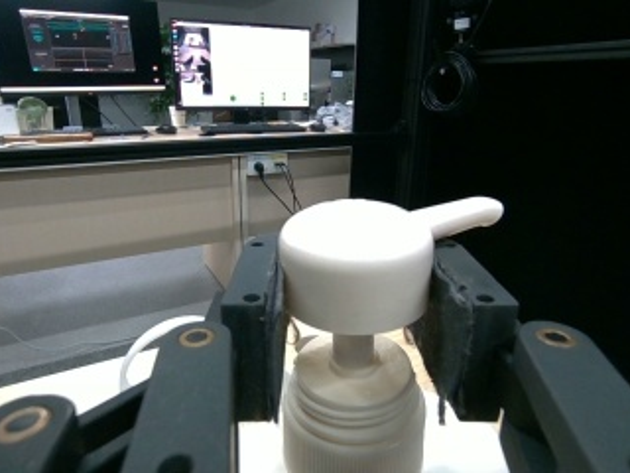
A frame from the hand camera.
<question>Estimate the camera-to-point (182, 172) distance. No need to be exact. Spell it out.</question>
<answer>One hundred sixty-three centimetres.</answer>
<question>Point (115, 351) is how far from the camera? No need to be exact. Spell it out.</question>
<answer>One hundred sixty-two centimetres.</answer>
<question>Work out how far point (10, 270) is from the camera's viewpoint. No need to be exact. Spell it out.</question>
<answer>One hundred forty-five centimetres.</answer>
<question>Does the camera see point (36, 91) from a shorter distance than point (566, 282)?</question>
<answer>No.</answer>
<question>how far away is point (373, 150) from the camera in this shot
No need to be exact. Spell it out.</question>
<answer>One hundred forty-five centimetres.</answer>
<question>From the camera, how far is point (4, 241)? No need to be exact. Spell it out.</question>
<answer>One hundred forty-two centimetres.</answer>
